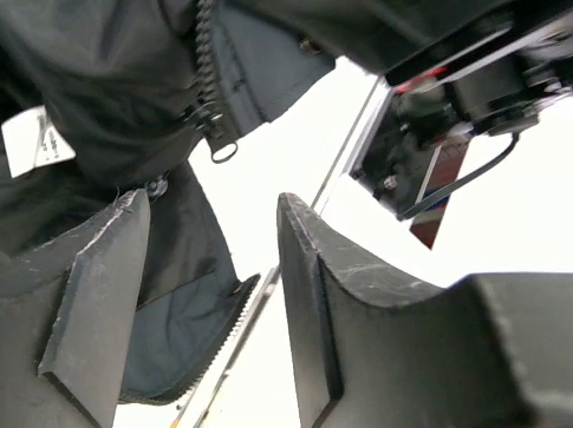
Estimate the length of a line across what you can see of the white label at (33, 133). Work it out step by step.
Physical size ≈ 3.5 cm
Edges: (26, 111), (44, 166)
Apparent size = √((44 − 26)² + (166 − 111)²) = 58 px
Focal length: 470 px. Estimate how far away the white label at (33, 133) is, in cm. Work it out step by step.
Distance from the camera = focal length × physical size / apparent size = 470 × 3.5 / 58 = 28.4 cm
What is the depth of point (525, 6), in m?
0.14
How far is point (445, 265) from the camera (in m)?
0.43
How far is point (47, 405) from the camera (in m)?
0.08
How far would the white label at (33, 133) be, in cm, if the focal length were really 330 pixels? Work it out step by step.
Distance from the camera = focal length × physical size / apparent size = 330 × 3.5 / 58 = 19.9 cm
